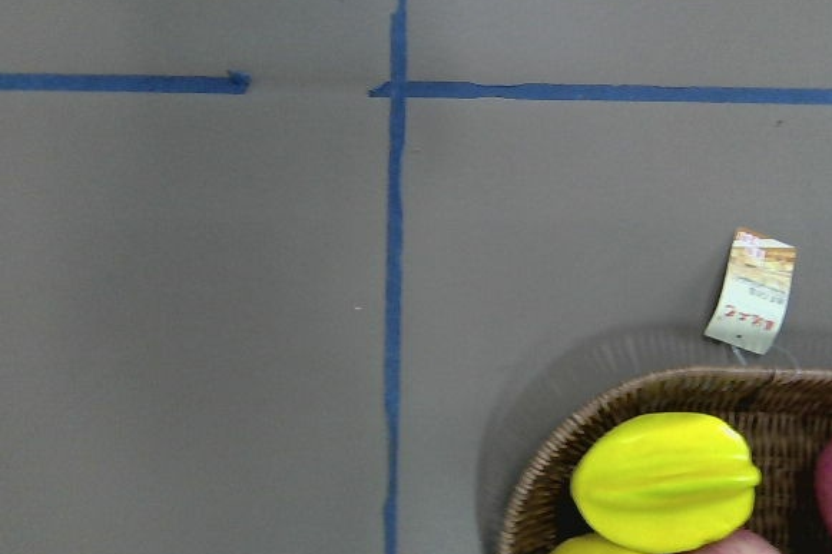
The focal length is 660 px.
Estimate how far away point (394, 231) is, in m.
0.40
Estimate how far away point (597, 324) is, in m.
0.41
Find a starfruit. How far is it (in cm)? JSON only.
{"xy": [666, 483], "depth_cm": 34.9}
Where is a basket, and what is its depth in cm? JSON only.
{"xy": [788, 411], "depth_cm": 41.3}
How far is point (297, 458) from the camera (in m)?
0.40
